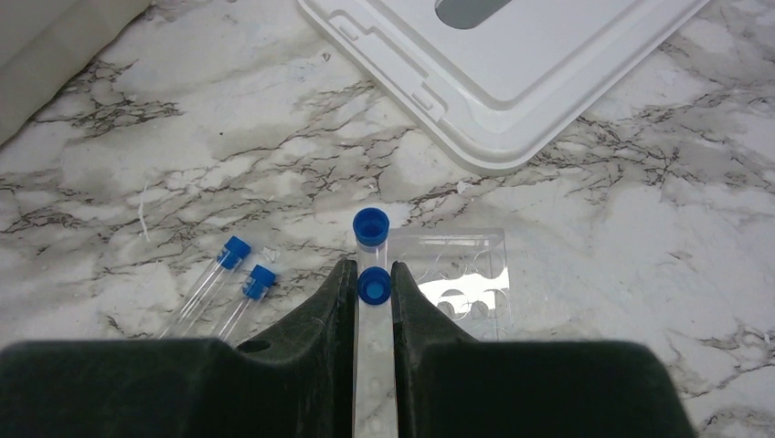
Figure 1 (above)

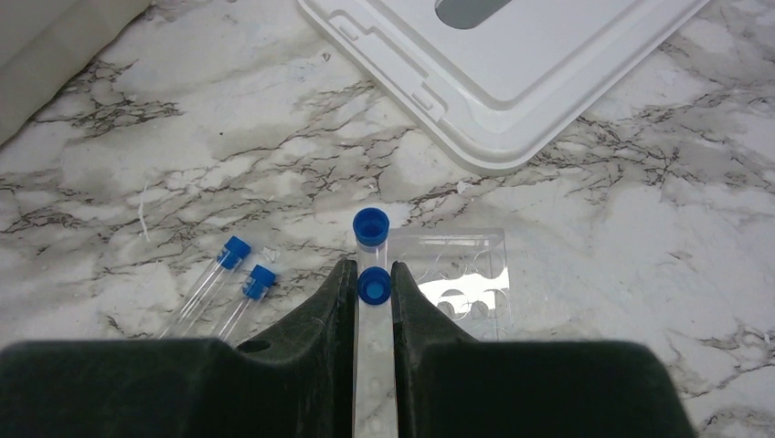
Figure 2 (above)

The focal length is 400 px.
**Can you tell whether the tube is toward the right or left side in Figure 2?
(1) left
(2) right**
1

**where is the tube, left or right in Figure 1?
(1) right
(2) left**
2

